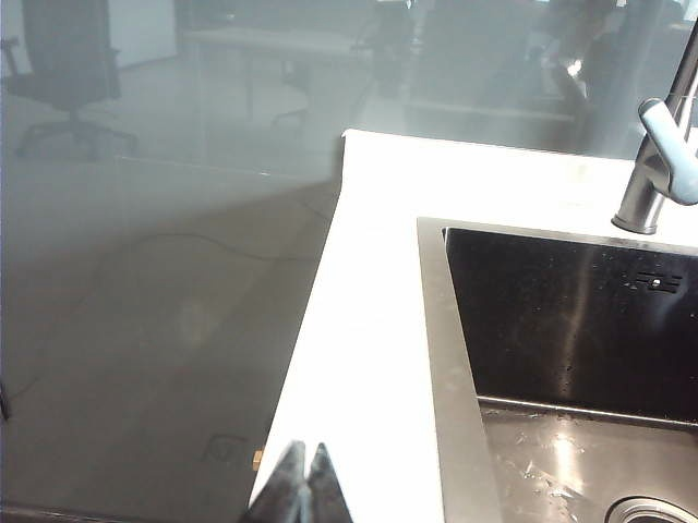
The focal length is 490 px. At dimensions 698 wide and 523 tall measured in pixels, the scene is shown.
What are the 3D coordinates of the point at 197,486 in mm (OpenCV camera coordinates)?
(-290, 406, 902)

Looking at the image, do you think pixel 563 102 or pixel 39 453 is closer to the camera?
pixel 563 102

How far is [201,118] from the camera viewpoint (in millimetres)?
601

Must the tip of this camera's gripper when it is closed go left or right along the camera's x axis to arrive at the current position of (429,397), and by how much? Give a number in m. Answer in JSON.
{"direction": "right", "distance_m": 0.047}

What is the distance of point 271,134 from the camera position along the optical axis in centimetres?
60.7

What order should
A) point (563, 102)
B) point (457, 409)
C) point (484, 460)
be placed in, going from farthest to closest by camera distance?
point (563, 102) > point (457, 409) > point (484, 460)

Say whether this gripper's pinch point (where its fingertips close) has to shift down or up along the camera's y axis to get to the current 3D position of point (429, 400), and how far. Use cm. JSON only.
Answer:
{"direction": "down", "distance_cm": 3.5}

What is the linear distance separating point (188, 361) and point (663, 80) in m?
0.73

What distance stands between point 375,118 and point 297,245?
0.20 m

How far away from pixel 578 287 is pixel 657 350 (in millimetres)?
118

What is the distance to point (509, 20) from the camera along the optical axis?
1.767ft

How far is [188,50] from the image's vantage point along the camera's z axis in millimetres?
567

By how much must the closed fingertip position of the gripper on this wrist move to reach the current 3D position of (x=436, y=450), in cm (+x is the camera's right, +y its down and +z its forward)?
(4.6, 4.9, 13.6)

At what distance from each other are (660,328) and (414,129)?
345mm

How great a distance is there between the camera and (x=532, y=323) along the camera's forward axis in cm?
52.1

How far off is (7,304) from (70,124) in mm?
314

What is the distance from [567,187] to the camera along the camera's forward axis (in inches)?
23.66

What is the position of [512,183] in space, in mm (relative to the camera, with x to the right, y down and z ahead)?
(188, -97, 607)

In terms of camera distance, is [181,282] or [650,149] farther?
[181,282]

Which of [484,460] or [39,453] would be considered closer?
[484,460]

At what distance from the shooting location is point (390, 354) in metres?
0.29

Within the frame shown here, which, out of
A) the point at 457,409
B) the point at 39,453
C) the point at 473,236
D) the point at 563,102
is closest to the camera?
the point at 457,409

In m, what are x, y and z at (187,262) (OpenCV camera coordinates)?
(-0.239, -0.001, 0.692)

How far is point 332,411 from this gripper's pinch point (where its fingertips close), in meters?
0.15

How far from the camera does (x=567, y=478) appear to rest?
0.49 metres

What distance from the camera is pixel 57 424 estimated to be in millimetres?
844

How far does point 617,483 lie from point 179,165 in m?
0.61
